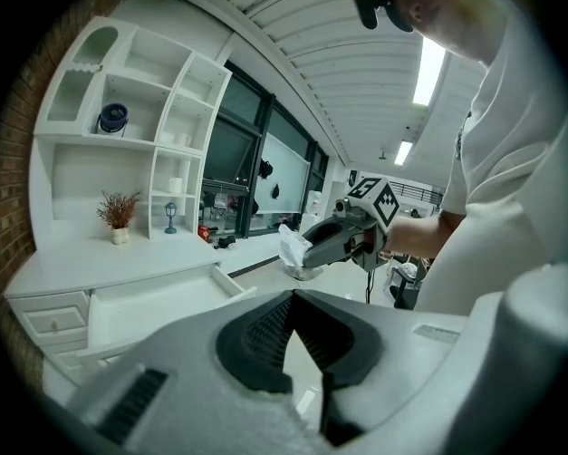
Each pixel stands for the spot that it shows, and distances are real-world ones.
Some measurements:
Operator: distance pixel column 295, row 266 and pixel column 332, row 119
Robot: They're about 3.26 m apart.
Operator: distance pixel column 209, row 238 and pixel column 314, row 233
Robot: They're about 1.62 m apart.
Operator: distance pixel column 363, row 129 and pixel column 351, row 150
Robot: They're about 1.28 m apart.
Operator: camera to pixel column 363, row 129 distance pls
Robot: Depth: 2.27 m.
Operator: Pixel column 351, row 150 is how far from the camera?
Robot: Around 3.50 m.
